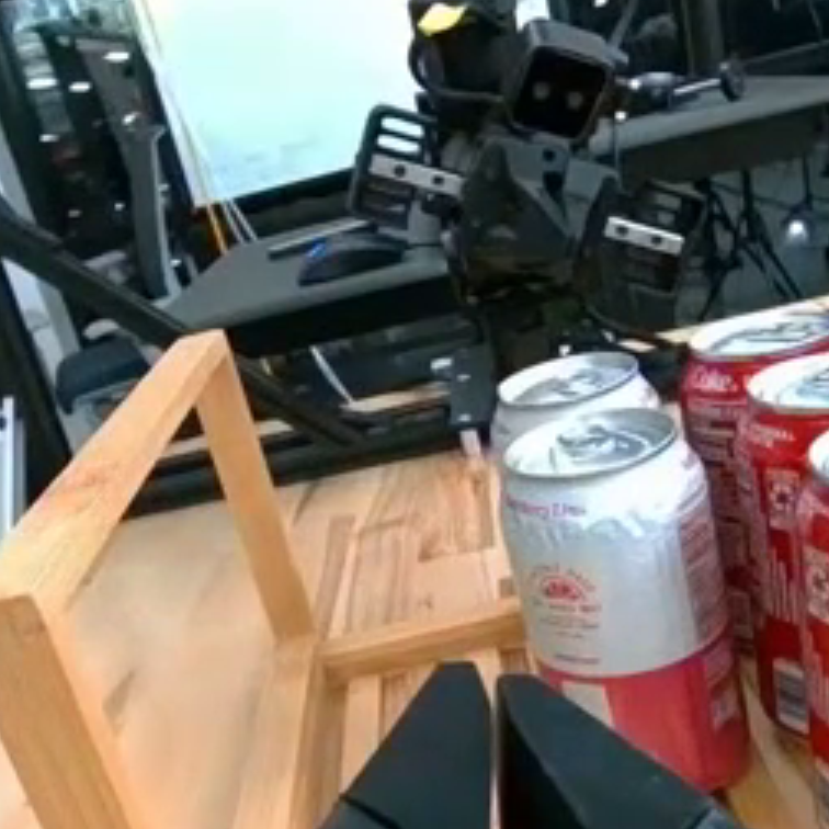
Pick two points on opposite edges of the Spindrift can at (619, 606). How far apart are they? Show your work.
Real span ~ 6.0 cm
Edge pixels: (529, 622), (723, 588)
Span in the image = sqrt((723 - 529)**2 + (622 - 588)**2) = 197 px
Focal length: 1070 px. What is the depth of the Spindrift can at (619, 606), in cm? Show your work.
Depth = focal length * real span / span in the image = 1070 * 6.0 / 197 = 32.6 cm
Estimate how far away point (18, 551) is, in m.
0.23
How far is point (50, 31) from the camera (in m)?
3.36
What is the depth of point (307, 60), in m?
3.21
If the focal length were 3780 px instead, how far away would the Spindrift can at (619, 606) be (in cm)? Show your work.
Depth = focal length * real span / span in the image = 3780 * 6.0 / 197 = 115.1 cm
